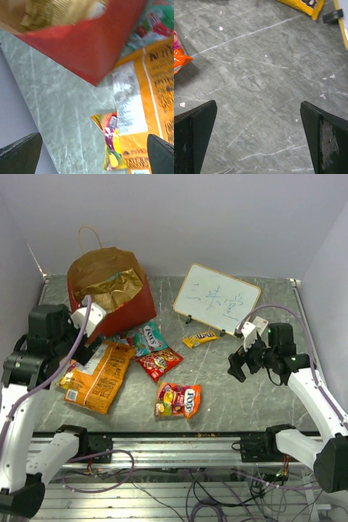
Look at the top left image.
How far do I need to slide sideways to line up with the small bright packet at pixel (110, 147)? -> For the small bright packet at pixel (110, 147): 1.7 centimetres right.
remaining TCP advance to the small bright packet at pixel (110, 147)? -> About 12.0 centimetres.
